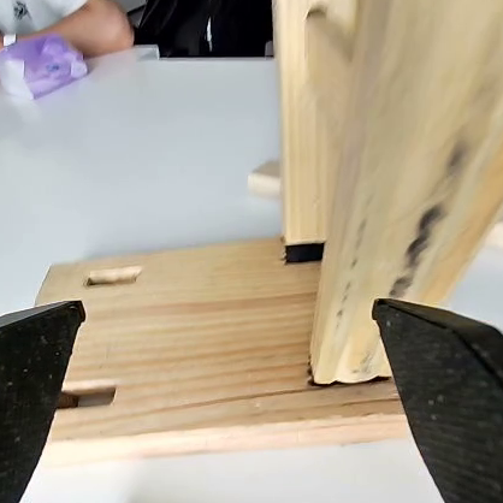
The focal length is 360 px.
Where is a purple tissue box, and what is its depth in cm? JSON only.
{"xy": [33, 66], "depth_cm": 58.7}
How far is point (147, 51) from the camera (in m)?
0.720
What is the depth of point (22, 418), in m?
0.071
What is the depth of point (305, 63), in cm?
16.6
